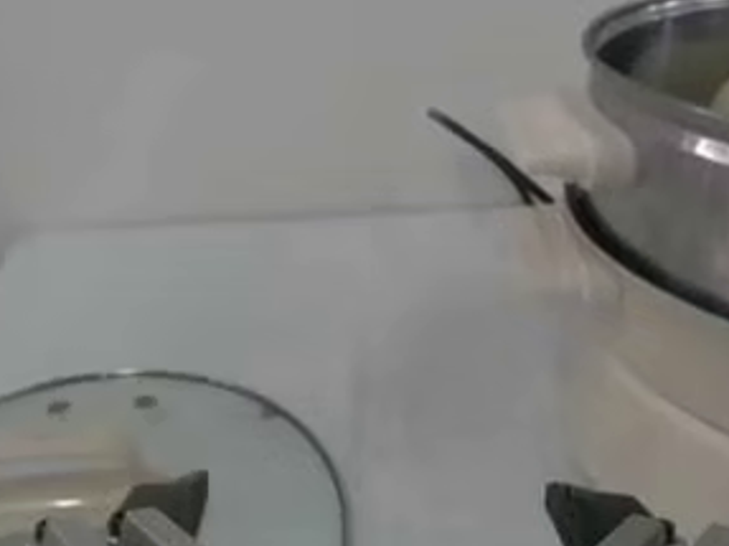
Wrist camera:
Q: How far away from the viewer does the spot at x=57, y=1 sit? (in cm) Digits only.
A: 64.8
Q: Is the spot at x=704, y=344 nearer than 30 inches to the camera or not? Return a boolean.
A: true
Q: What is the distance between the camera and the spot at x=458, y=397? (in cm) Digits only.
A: 51.5
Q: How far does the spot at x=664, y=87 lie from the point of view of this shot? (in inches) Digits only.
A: 17.5
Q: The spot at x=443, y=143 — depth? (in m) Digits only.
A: 0.715
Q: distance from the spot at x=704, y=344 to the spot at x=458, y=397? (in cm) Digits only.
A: 22.5
